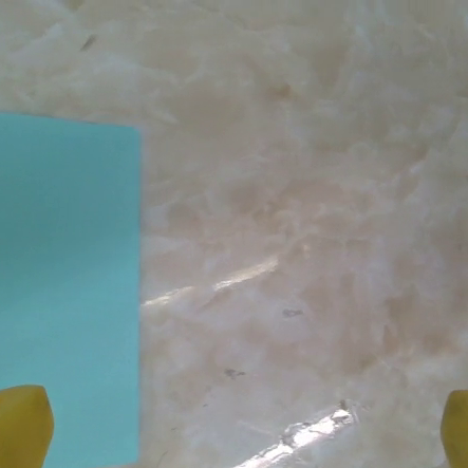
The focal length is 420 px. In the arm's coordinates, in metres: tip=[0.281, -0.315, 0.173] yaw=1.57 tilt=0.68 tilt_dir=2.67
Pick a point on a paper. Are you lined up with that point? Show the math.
Paper: at (47, 274)
Where the gripper would land if lowered straight down: (150, 352)
Error right in the image ≈ -0.058 m
Error up in the image ≈ 0.043 m
Image right, in the arm's axes = (cos(yaw), sin(yaw)) = (cos(1.57), sin(1.57)) = (0.001, 1.000)
Image up, in the arm's axes = (-sin(yaw), cos(yaw)) = (-1.000, 0.001)
Move = error right × image right + error up × image up = -0.058 × (0.001, 1.000) + 0.043 × (-1.000, 0.001) = (-0.043, -0.058) m
New position = tip + move = (0.281, -0.315) + (-0.043, -0.058) = (0.238, -0.373) m
Length of the move = √((-0.043)² + (-0.058)²) = 0.072 m
Lined up (within 0.02 m)? 0.072 ≥ 0.02, so no
